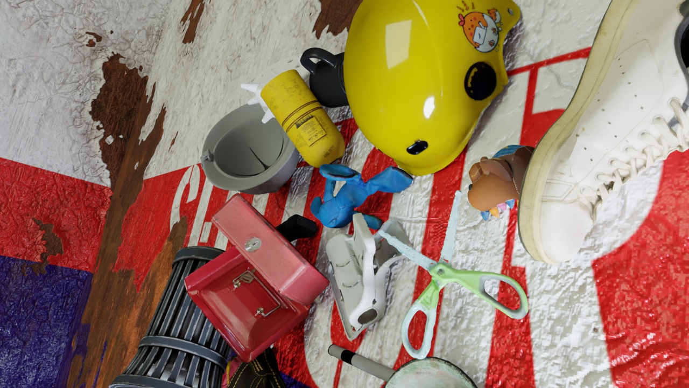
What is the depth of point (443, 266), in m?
0.474
